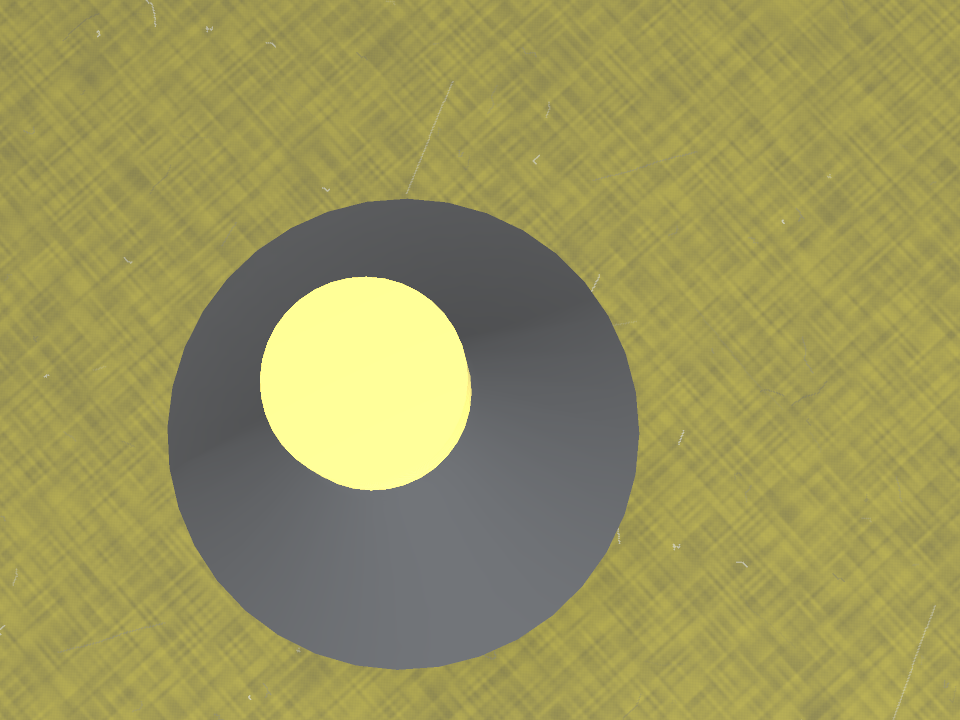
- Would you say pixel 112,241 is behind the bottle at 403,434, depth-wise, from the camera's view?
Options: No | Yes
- Yes
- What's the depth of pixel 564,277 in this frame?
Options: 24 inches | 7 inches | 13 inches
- 13 inches
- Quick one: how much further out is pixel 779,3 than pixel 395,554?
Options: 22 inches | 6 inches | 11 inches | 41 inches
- 11 inches
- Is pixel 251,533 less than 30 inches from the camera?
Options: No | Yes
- Yes
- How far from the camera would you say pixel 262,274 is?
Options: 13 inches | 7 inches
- 13 inches
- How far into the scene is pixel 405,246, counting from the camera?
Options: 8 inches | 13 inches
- 13 inches
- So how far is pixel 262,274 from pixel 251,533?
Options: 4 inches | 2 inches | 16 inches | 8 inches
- 2 inches
